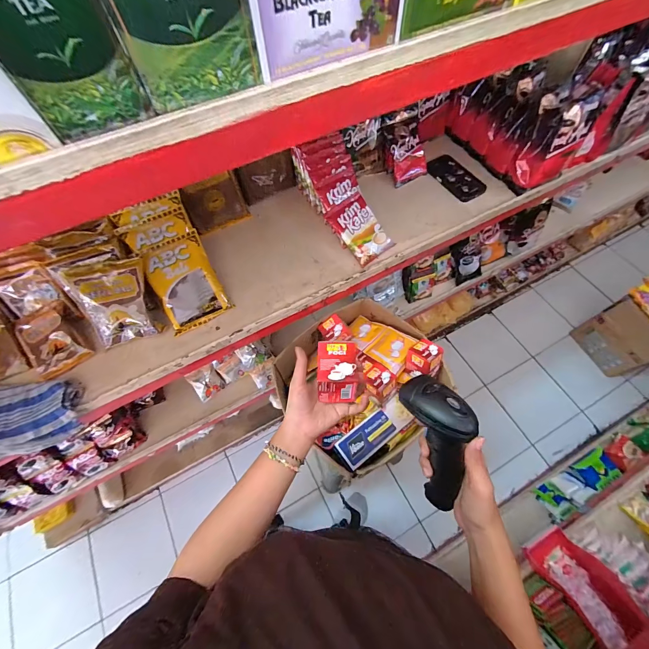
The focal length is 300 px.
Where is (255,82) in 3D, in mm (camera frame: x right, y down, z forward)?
(-66, -233, 292)

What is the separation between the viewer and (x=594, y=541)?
2.494ft

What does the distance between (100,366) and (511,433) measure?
5.120 feet

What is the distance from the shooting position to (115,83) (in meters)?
0.246

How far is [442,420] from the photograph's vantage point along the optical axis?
14.10 inches

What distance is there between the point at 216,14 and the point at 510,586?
23.59 inches

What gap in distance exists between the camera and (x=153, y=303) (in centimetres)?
66.5

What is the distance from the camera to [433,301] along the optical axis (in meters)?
1.140

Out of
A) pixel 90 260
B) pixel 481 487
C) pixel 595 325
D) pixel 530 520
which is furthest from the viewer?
pixel 595 325

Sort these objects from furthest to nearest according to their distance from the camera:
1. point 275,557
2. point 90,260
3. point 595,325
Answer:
point 595,325 > point 90,260 > point 275,557

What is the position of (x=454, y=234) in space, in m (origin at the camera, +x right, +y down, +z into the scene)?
(0.317, -0.220, 0.740)

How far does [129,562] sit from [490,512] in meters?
1.638

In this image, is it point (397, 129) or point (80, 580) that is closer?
point (397, 129)

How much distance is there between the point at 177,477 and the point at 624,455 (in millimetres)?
1808

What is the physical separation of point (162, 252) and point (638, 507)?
4.337 feet

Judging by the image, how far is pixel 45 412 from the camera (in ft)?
1.832

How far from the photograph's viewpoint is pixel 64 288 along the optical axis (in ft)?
1.924

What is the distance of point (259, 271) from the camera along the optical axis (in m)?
0.694

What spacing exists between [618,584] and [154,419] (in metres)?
1.238

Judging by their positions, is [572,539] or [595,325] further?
[595,325]

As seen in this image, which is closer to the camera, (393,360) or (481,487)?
(481,487)

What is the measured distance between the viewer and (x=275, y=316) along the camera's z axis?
0.651 meters

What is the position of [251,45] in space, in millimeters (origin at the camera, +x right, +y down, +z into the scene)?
(-65, -248, 270)
